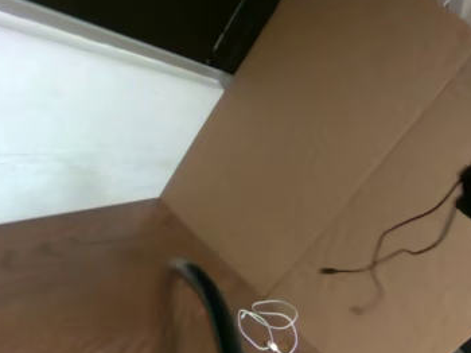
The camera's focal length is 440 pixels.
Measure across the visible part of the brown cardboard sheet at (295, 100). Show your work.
True size: about 39.8 cm
Endpoints: (246, 58), (373, 166)
Apparent size = sqrt((373 - 246)^2 + (166 - 58)^2) = 167 px
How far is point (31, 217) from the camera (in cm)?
85.2
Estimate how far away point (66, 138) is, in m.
0.770
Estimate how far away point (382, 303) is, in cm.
103.7
